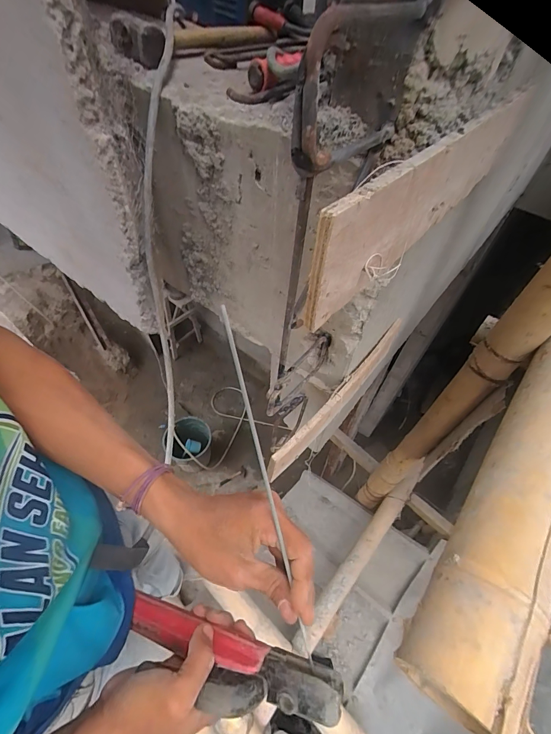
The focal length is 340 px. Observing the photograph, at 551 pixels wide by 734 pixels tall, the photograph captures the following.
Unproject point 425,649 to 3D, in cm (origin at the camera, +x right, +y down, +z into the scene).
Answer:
(14.5, 27.3, 33.0)

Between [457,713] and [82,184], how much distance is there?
0.78 metres

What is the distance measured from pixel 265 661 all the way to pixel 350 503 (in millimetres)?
1388

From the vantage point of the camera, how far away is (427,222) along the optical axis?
39.0cm

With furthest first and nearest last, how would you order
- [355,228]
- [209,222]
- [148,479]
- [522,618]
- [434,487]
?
[434,487] → [209,222] → [522,618] → [148,479] → [355,228]

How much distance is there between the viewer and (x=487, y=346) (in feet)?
2.23

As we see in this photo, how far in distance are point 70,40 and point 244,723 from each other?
144.0 cm

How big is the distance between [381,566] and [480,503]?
1105mm

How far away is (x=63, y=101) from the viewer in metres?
0.40

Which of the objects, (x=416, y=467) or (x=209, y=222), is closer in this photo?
(x=209, y=222)

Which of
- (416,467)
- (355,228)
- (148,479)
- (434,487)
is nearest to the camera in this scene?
(355,228)

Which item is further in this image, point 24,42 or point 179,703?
point 24,42

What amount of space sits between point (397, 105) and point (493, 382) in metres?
0.58

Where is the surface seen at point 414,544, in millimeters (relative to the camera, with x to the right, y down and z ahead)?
(553, 709, 1357)

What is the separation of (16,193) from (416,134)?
2.562ft

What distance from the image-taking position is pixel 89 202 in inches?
20.19

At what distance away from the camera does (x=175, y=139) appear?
47.8 cm

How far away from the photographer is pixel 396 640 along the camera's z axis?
112.7cm

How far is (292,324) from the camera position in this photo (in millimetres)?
429

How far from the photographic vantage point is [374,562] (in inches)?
52.97

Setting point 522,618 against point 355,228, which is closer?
point 355,228

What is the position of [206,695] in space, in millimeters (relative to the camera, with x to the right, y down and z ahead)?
(-53, 251, 260)

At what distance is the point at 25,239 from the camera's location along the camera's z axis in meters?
0.87
